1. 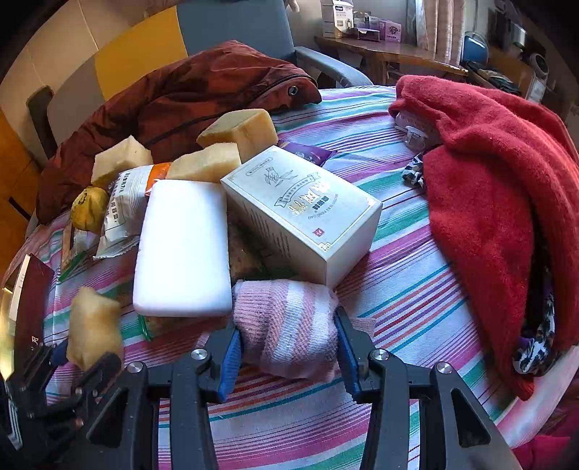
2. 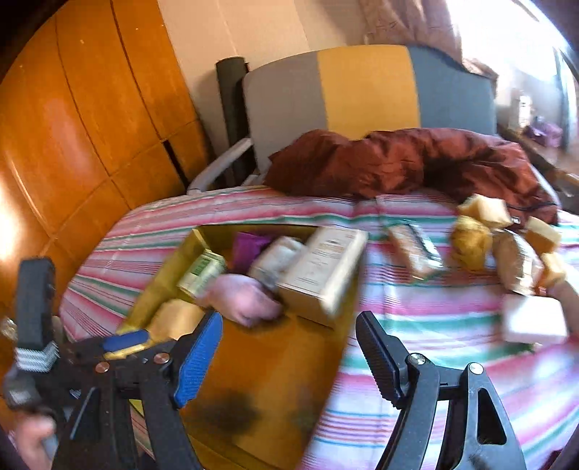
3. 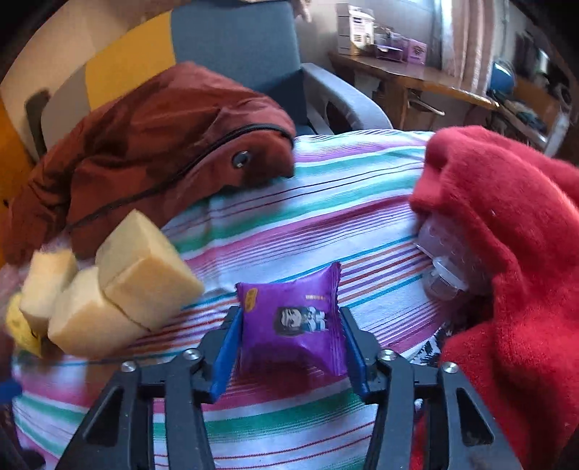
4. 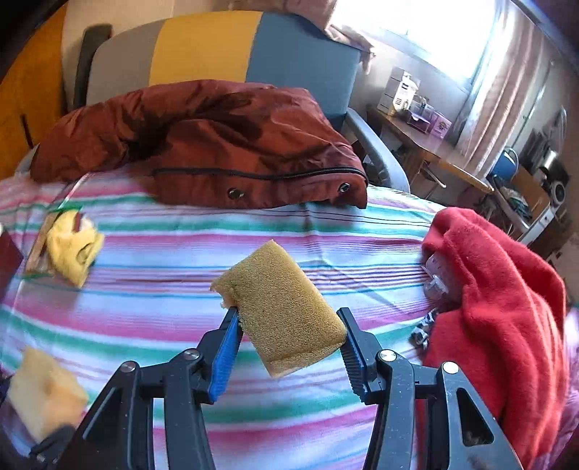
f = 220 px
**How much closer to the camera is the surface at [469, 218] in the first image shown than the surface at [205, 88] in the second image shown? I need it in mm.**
896 mm.

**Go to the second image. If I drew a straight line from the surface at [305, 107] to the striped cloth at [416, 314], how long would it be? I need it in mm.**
882 mm.

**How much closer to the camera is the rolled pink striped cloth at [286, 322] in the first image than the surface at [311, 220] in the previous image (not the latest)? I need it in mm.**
65 mm.

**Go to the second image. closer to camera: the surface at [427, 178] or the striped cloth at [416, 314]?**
The striped cloth at [416, 314].

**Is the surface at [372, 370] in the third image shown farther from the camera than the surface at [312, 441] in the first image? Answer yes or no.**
No.

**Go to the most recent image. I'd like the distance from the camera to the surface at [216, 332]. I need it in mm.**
92 mm.

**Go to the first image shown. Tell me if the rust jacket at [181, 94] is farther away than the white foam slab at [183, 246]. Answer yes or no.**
Yes.

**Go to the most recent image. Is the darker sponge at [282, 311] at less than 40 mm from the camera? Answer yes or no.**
No.

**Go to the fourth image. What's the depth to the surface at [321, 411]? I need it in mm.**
134 mm.

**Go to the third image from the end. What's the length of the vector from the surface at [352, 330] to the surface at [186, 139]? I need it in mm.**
1371 mm.

